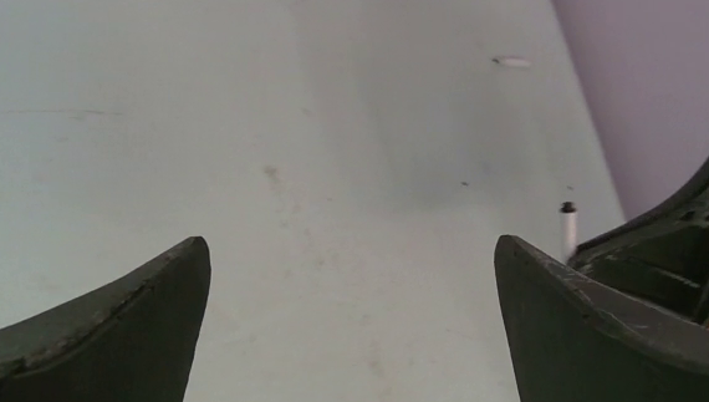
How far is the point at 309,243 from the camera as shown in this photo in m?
0.41

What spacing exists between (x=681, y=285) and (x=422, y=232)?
0.22 m

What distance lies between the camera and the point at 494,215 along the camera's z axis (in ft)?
1.90

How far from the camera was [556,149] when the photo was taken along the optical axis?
2.353ft

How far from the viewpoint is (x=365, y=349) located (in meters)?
0.42

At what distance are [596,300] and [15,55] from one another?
1.124 feet

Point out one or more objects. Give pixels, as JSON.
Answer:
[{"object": "held pen", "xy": [566, 232]}]

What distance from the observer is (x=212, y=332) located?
34.4 cm

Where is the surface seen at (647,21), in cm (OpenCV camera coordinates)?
(44.7, -27.3, 79.6)

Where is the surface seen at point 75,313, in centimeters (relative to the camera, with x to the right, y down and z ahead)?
(-4.8, 1.9, 9.2)

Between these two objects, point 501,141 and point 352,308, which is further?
point 501,141

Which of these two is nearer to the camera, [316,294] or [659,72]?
[316,294]

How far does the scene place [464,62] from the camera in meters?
0.63

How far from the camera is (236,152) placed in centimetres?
39.3

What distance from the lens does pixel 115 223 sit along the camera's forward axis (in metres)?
0.32

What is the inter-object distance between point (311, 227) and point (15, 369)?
35.3 centimetres

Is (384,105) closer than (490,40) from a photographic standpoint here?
Yes

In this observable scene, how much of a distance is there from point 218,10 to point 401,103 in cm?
19.9
